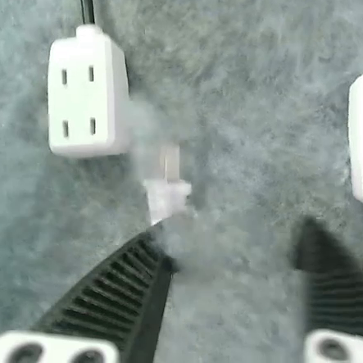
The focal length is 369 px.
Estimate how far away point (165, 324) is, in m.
0.160
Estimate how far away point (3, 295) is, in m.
0.172
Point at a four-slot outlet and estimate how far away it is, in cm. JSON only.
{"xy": [86, 105], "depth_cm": 15.3}
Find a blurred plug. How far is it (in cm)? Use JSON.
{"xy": [166, 191], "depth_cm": 16.4}
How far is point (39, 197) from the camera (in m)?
0.174
